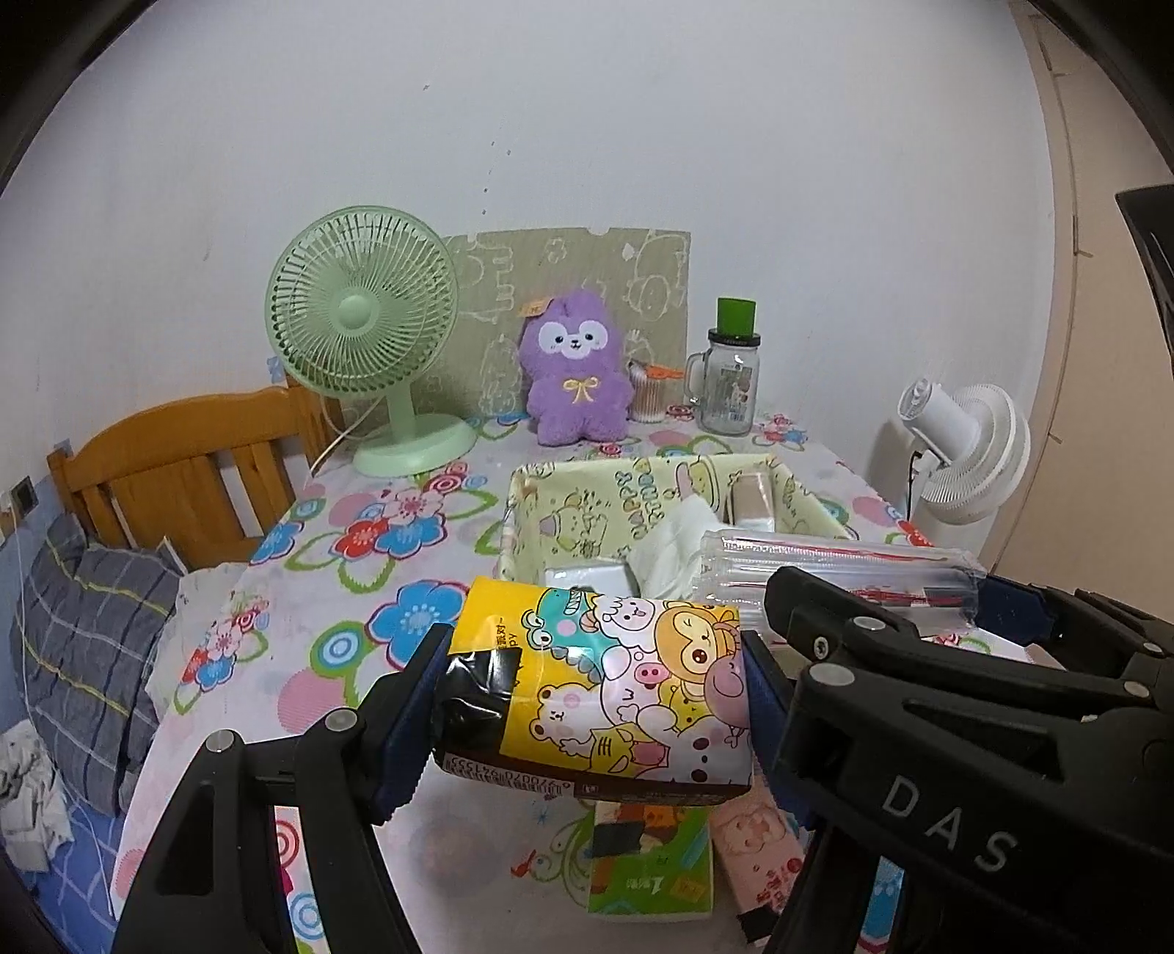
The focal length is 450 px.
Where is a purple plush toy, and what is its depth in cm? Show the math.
Location: (580, 395)
Edges: (528, 374), (619, 362)
Apparent span = √((619 − 528)² + (374 − 362)²) = 92 px
Physical span ≈ 11.9 cm
Distance from the camera = focal length × physical span ÷ apparent span = 450 × 11.9 ÷ 92 = 58.2 cm
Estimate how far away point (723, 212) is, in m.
0.551
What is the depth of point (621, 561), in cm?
33.9
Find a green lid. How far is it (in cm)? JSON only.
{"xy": [735, 312], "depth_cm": 51.3}
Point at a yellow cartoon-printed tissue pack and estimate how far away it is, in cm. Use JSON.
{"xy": [580, 693], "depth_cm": 9.4}
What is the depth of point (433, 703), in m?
0.090
